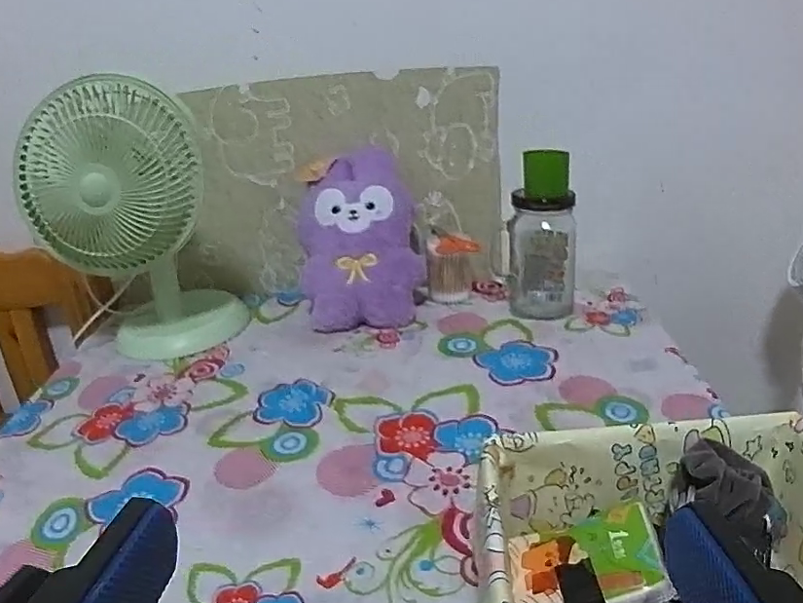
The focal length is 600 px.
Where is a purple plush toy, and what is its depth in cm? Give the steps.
Pixel: (362, 271)
Endpoints: (300, 242), (409, 235)
Size in pixels = sqrt((409 - 300)^2 + (242 - 235)^2) = 109 px
Actual size ≈ 12.7 cm
Depth = focal length * actual size / size in pixels = 600 * 12.7 / 109 = 69.9 cm
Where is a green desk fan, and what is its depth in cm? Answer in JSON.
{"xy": [108, 161], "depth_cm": 50.0}
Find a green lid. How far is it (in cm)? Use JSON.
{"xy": [546, 169], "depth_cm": 60.9}
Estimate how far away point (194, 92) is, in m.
0.69
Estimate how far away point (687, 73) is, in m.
0.68
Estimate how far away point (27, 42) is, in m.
0.63
